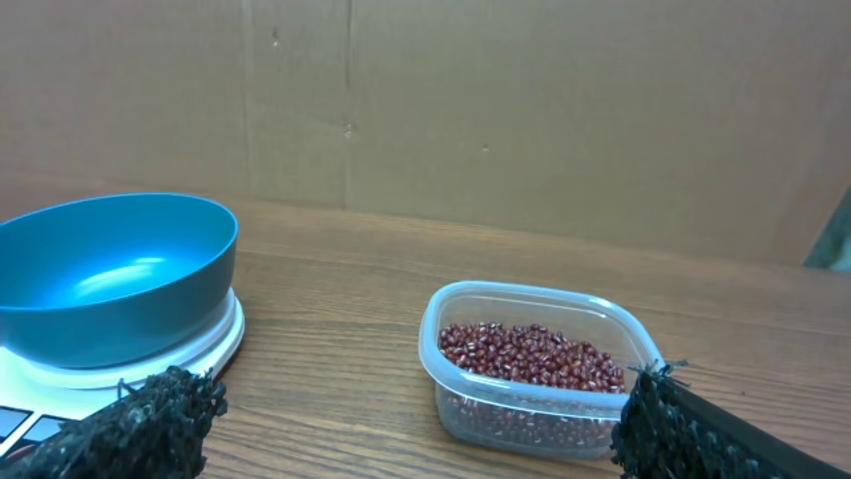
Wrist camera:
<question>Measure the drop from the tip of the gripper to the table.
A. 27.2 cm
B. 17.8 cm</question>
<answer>B.</answer>
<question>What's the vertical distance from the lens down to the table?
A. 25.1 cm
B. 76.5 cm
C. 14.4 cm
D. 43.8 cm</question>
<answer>A.</answer>
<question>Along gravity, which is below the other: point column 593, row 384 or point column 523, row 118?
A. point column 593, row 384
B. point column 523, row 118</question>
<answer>A.</answer>
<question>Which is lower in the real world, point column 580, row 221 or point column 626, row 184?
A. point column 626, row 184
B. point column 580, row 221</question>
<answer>B.</answer>
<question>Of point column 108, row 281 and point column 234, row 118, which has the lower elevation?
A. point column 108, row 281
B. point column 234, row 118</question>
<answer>A.</answer>
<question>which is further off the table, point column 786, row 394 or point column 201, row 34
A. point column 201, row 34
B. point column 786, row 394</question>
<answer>A.</answer>
